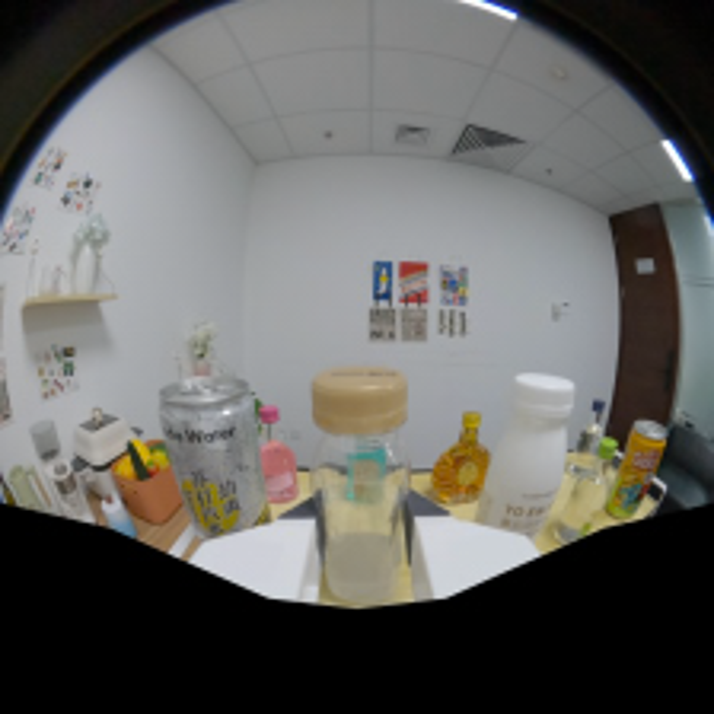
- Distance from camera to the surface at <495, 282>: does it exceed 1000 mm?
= yes
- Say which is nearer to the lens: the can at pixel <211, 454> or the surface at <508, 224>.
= can at pixel <211, 454>
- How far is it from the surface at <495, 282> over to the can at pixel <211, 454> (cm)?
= 216.1
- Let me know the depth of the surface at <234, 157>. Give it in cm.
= 139.2
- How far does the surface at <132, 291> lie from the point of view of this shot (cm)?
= 79.4
